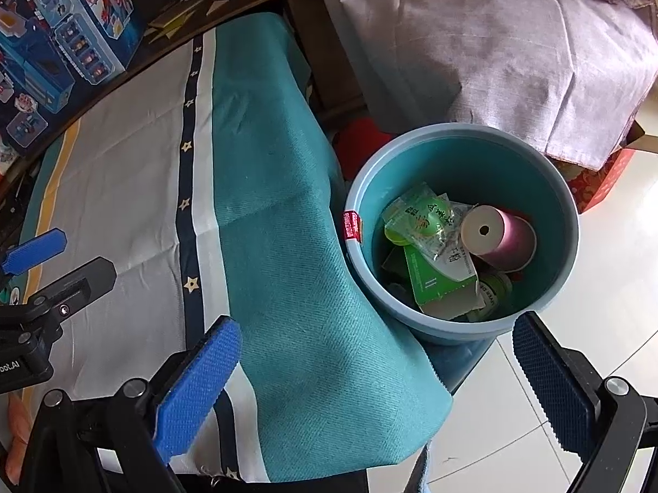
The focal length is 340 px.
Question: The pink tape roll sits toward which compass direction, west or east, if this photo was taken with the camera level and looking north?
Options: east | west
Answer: east

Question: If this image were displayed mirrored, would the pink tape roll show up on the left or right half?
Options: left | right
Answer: left

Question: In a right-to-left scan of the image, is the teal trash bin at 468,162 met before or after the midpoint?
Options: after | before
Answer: before

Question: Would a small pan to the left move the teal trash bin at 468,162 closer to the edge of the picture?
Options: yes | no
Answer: yes

